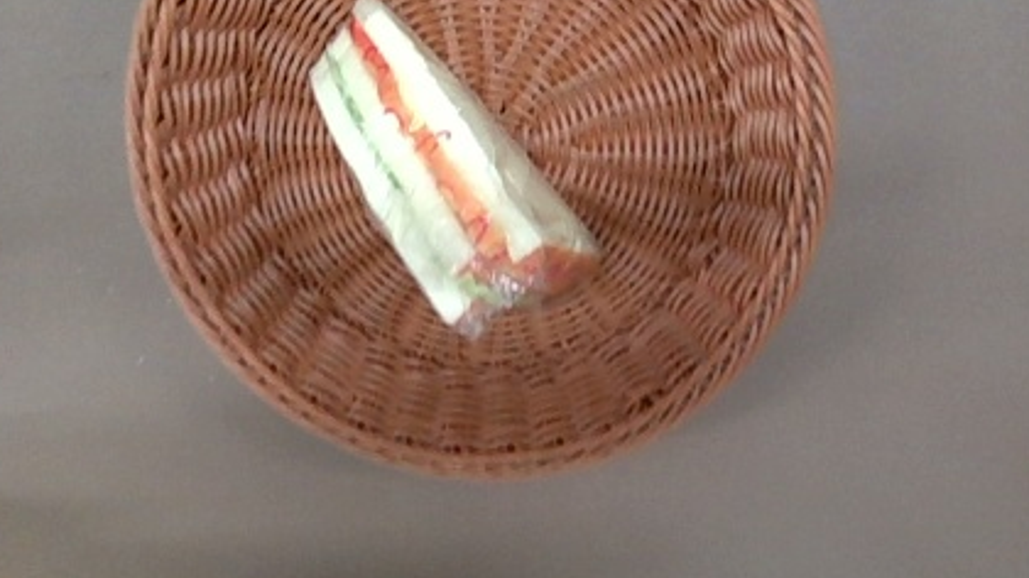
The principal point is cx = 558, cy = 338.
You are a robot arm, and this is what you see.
[request] camera frame is x forward, y left, z up. where is the sandwich, in centimetres?
[reply] 34.9, 4.2, 6.4
